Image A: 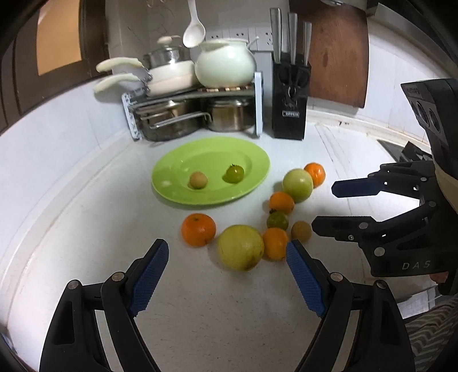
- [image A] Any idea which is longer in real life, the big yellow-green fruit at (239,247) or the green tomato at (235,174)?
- The big yellow-green fruit.
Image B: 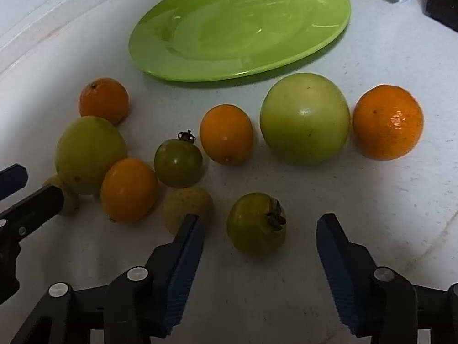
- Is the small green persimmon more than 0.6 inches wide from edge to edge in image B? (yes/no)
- Yes.
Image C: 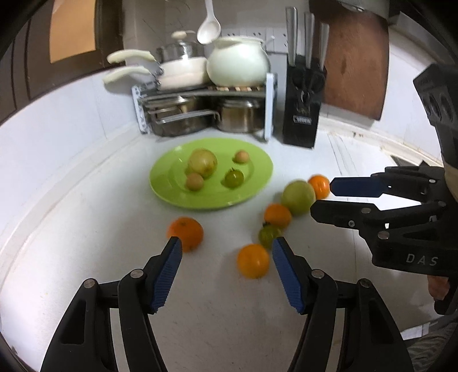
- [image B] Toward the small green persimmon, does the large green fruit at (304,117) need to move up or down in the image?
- Down.
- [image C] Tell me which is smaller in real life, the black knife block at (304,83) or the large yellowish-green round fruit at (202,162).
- The large yellowish-green round fruit.
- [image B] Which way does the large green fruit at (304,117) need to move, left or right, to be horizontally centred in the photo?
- Left.
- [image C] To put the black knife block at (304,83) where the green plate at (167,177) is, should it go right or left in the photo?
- Left.
